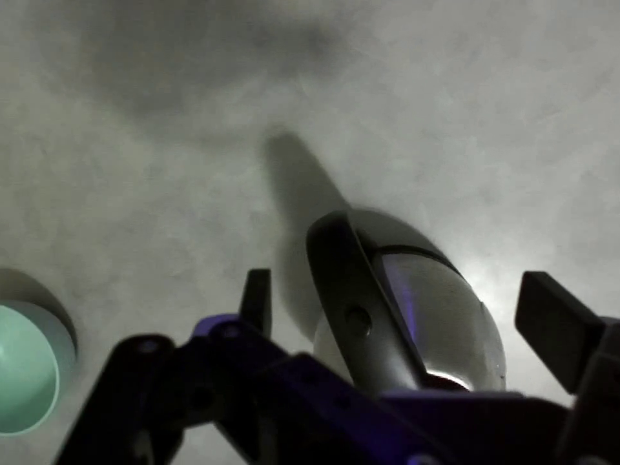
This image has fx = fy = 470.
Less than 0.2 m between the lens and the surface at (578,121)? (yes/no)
no

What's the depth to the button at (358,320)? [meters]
0.284 m

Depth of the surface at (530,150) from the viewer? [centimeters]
46.1 cm

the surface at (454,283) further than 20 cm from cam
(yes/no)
yes

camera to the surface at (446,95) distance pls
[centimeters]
46.5 cm

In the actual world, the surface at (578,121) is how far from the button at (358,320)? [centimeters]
32.4 cm

